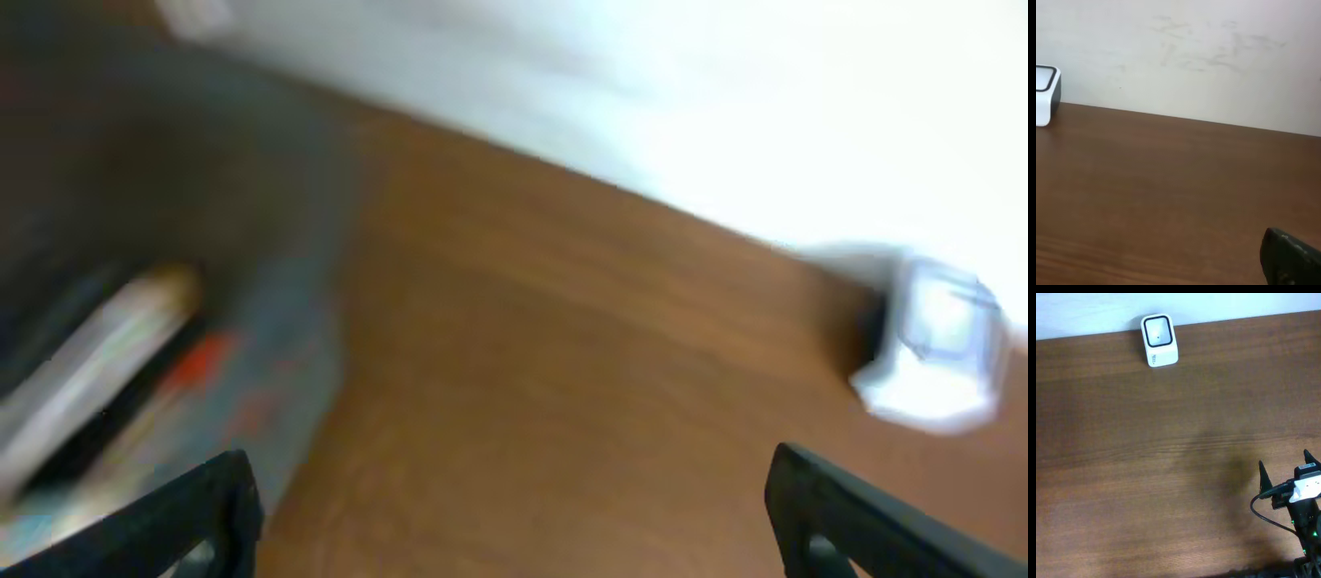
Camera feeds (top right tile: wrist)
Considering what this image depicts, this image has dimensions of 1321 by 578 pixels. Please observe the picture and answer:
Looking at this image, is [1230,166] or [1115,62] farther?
[1115,62]

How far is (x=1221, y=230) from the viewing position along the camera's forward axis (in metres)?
0.347

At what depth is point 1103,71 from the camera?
1.904ft

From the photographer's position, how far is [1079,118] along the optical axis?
1.802 ft

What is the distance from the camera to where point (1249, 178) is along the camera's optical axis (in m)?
0.470

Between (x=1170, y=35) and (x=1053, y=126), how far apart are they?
303 mm

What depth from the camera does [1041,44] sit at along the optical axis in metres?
0.540

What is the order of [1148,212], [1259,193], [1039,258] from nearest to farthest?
[1039,258] → [1148,212] → [1259,193]

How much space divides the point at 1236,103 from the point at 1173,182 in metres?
0.302

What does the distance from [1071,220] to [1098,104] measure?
36.9 cm

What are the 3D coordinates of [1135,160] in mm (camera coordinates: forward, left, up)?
(449, 74, -30)

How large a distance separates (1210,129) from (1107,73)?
263 mm

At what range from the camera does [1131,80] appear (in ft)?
1.955

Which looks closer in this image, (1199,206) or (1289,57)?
(1199,206)

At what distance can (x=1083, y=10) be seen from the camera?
51.8 cm

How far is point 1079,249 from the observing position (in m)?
0.272

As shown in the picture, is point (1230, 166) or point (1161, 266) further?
point (1230, 166)

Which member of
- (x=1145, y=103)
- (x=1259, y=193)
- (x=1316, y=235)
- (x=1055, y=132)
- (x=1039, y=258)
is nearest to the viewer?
(x=1039, y=258)

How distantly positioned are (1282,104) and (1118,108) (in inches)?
14.63

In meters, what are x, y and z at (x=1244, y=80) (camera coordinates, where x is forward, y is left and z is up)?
(0.614, -0.138, 0.135)

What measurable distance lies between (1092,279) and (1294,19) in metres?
0.575

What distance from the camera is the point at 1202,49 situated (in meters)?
0.575

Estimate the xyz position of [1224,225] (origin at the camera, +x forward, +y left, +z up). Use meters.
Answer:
(0.356, -0.056, -0.105)
